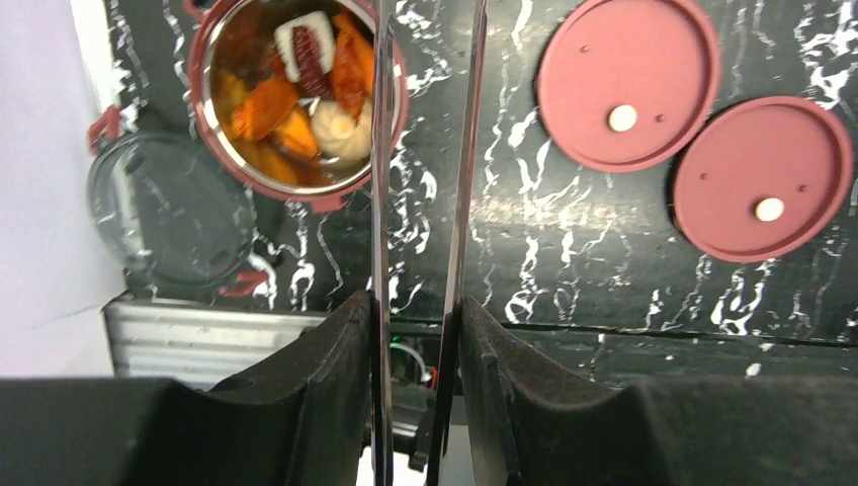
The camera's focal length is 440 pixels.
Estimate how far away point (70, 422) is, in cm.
3.2
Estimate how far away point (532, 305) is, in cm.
43.8
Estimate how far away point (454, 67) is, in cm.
36.6
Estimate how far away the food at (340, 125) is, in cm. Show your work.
True size ≈ 4.2 cm
Endpoints: (340, 106), (340, 158)
Apparent size = 158 - 106 = 52 px
Distance = focal length × true size / apparent size = 440 × 4.2 / 52 = 35.5 cm
